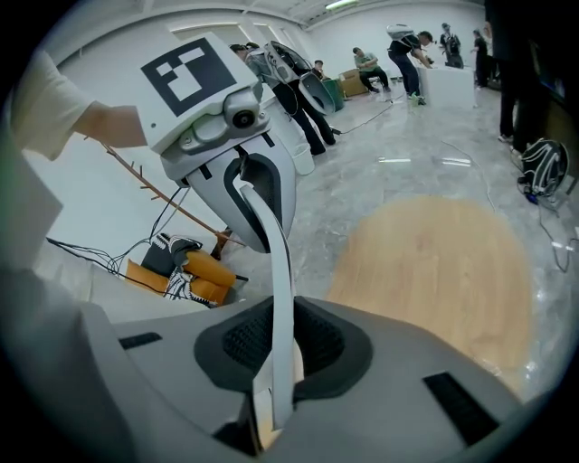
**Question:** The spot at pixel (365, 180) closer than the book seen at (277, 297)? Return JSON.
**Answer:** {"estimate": false}

